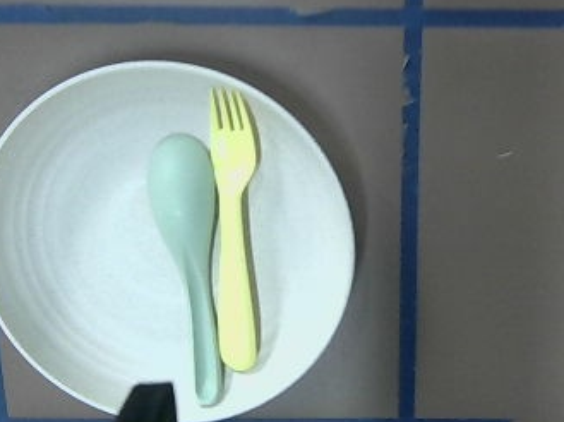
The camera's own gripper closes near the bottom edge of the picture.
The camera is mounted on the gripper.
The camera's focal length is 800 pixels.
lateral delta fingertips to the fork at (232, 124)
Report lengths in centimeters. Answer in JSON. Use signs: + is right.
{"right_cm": -8.4}
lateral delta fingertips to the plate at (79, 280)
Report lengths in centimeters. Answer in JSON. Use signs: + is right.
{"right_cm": -17.3}
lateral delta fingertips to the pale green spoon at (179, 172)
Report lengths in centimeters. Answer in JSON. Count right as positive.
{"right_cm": -11.2}
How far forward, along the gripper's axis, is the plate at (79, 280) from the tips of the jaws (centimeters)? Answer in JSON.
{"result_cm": 27.8}
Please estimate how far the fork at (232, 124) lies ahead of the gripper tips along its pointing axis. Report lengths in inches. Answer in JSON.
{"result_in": 10.6}
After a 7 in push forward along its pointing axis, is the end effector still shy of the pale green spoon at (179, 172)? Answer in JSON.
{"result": true}
